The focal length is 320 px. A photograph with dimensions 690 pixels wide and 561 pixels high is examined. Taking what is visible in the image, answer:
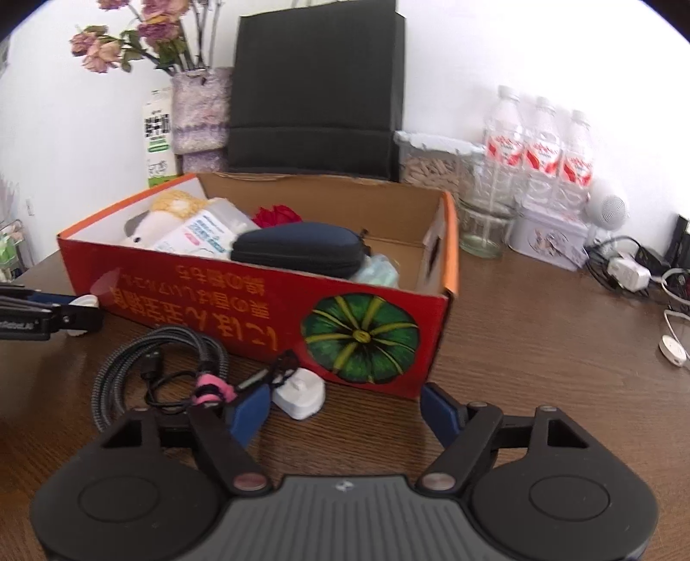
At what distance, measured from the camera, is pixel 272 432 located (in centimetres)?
15.4

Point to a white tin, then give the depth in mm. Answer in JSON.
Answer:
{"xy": [550, 242], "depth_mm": 347}

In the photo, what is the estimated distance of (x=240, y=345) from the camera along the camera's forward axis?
188 mm

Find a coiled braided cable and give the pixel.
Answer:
(160,367)

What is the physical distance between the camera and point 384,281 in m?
0.179

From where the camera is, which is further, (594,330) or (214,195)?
(214,195)

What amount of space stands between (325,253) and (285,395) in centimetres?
7.5

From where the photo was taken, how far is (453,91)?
0.392 meters

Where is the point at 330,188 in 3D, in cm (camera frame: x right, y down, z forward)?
(-1.8, -14.0, 34.4)

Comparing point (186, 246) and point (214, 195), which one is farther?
point (214, 195)

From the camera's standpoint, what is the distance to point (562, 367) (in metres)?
0.199

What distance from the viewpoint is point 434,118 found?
427 mm

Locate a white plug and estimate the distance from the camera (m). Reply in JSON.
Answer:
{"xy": [300, 395], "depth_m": 0.162}

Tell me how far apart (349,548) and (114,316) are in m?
0.270

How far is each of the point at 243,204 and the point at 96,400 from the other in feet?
1.024

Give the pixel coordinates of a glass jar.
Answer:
[483, 233]

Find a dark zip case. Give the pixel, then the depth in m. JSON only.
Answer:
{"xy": [298, 250], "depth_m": 0.154}

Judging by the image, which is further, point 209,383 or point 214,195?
point 214,195

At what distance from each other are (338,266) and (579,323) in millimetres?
248

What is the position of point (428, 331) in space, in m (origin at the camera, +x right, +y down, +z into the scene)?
(0.038, 0.009, 0.144)

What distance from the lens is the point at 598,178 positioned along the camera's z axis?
1.179 ft

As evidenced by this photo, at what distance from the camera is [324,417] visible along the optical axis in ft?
0.539
